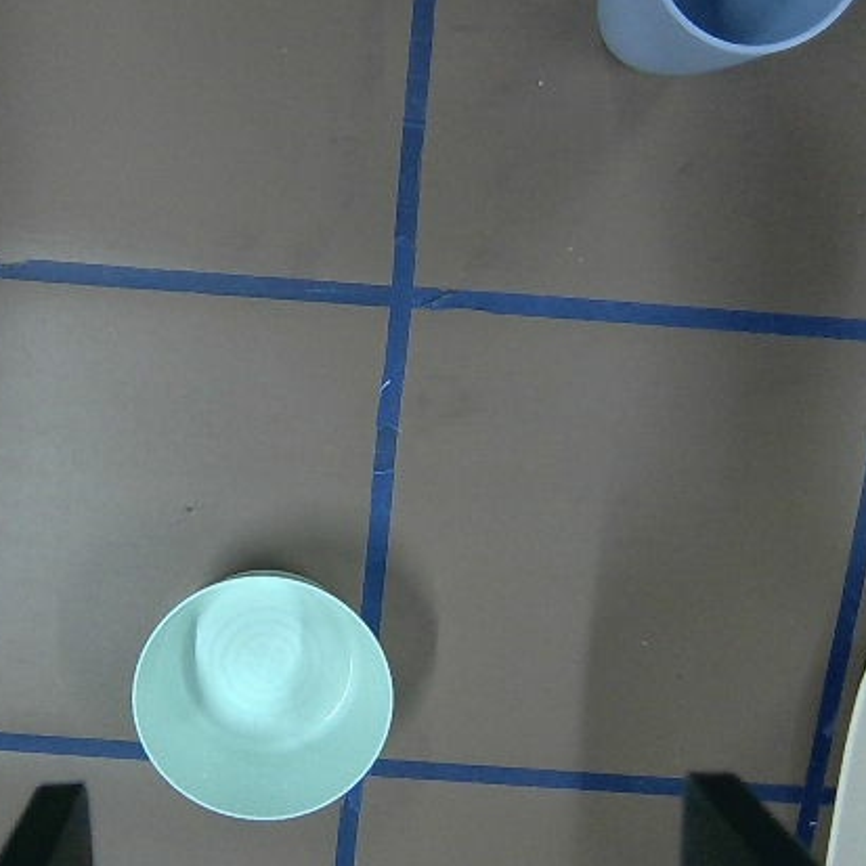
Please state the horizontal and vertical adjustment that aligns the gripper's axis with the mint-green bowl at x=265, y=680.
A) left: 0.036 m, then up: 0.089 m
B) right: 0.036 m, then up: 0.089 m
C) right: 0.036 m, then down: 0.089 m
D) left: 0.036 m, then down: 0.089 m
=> D
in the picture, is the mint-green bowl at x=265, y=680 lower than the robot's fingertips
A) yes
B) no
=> B
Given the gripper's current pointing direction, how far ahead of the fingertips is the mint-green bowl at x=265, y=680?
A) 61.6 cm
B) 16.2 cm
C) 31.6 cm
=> C
